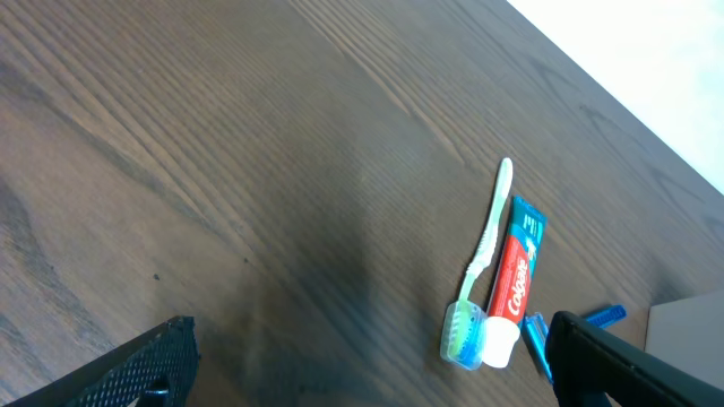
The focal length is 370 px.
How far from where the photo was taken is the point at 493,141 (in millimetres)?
338

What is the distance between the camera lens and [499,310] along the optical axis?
227 millimetres

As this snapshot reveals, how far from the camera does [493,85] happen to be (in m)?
0.39

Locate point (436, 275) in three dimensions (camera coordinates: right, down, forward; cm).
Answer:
(4.7, 4.6, 23.9)

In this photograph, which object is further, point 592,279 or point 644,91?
point 644,91

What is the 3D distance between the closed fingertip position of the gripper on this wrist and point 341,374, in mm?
105

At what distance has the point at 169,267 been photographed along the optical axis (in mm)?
175

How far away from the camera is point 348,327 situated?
0.652 ft

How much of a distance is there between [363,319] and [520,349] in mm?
114

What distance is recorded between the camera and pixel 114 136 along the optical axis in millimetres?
194

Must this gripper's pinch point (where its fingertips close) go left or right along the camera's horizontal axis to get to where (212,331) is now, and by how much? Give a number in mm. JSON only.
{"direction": "left", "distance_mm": 70}

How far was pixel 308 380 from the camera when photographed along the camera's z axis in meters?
0.18

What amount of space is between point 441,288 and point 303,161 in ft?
0.40

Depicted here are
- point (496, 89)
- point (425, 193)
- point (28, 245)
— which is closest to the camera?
point (28, 245)

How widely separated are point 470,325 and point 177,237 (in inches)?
6.62

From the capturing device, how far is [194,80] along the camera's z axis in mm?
231

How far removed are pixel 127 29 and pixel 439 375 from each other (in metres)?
0.28

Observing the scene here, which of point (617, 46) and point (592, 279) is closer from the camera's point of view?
point (592, 279)

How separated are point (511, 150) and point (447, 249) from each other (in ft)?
0.48

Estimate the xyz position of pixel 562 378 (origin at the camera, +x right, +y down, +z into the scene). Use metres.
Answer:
(0.048, 0.042, 0.088)

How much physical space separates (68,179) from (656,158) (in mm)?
614

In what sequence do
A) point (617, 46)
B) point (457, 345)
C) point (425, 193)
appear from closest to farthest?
point (457, 345) < point (425, 193) < point (617, 46)

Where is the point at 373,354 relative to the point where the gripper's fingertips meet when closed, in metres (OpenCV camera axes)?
(0.006, 0.047, 0.102)

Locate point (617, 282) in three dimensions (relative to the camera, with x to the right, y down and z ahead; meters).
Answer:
(0.220, 0.068, 0.317)

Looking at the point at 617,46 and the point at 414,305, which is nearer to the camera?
the point at 414,305

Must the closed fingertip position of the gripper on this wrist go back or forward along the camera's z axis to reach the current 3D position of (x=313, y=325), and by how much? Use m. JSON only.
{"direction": "forward", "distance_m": 0.096}

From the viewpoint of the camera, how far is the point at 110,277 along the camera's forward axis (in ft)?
0.54
